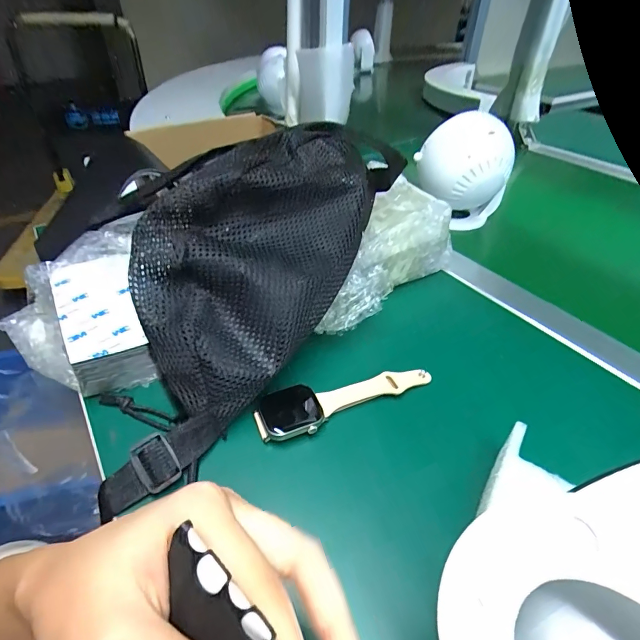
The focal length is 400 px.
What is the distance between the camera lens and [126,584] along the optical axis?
0.123 m

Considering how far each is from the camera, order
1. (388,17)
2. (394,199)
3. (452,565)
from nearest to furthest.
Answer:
1. (452,565)
2. (394,199)
3. (388,17)

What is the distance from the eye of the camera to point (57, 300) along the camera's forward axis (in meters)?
0.306

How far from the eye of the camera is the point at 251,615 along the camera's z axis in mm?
109

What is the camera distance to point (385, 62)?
1.801m

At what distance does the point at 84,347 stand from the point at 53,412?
3.242 ft

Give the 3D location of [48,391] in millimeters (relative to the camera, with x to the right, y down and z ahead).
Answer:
(-699, 183, 1022)

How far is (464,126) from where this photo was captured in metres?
0.438

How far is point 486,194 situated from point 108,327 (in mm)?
436

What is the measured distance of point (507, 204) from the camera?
866 mm

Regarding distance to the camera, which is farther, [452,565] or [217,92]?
[217,92]

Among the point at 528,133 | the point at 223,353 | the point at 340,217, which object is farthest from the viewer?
the point at 528,133

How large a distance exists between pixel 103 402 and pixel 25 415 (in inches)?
38.20

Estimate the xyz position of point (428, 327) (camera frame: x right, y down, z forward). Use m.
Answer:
(0.101, 0.007, 0.368)

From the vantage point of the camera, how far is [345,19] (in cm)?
46.6

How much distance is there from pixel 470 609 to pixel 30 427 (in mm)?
1267

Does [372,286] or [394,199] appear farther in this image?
[394,199]

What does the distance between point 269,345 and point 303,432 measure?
2.41 inches

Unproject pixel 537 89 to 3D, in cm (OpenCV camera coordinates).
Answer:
(39.0, -41.4, 71.2)

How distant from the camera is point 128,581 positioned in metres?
0.124

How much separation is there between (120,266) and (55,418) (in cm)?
96.7

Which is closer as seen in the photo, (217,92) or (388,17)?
(217,92)

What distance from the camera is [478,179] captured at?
450 millimetres
